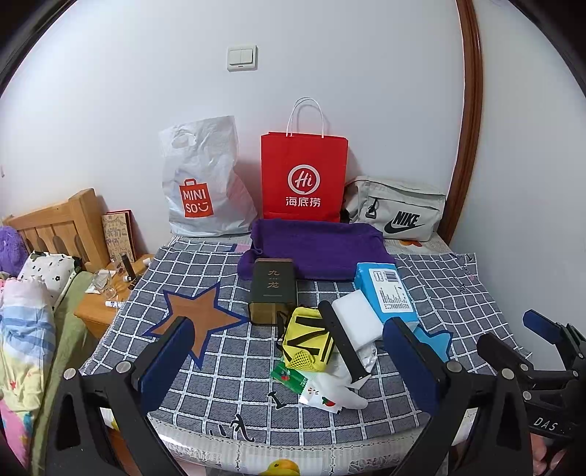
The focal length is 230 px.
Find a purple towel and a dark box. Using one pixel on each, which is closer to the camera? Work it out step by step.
Purple towel: pixel (324, 250), depth ≈ 57.9 cm
Dark box: pixel (273, 291), depth ≈ 37.1 cm
Compare the depths: 37.1 < 57.9
Answer: dark box
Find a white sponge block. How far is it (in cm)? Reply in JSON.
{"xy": [361, 323], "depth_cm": 29.9}
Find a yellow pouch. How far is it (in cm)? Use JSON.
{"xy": [308, 344], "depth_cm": 31.2}
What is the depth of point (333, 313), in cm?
32.0
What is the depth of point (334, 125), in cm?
59.5
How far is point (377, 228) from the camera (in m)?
0.634
